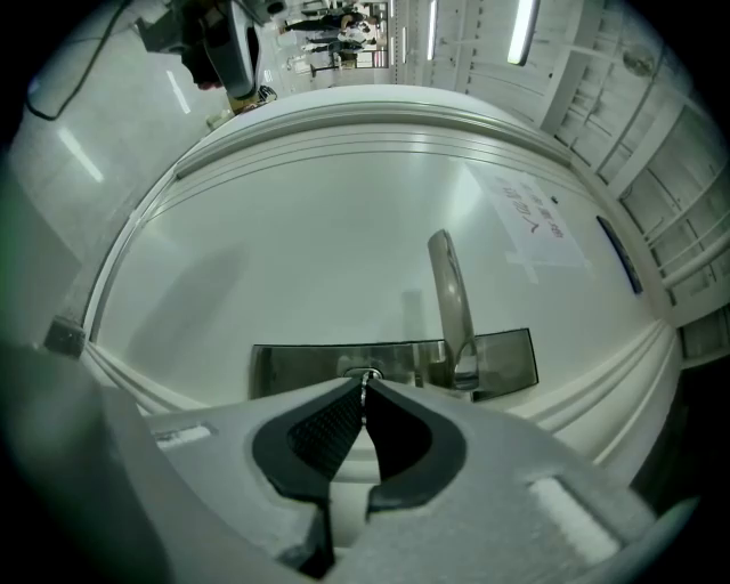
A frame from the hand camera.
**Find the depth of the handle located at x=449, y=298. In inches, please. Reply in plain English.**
The depth of the handle located at x=449, y=298 is 4.8 in.

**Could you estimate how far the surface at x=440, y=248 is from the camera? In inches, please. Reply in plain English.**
Relative to the camera, the surface at x=440, y=248 sits at a depth of 5.4 in.

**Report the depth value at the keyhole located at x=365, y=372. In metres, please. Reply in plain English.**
From the viewpoint of this photo, the keyhole located at x=365, y=372 is 0.153 m away.

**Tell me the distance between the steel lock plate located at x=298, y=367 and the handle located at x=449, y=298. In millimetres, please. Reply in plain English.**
The straight-line distance between the steel lock plate located at x=298, y=367 and the handle located at x=449, y=298 is 154 mm.

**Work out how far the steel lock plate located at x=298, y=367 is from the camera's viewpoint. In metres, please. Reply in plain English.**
The depth of the steel lock plate located at x=298, y=367 is 0.158 m.

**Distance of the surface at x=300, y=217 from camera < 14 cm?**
No

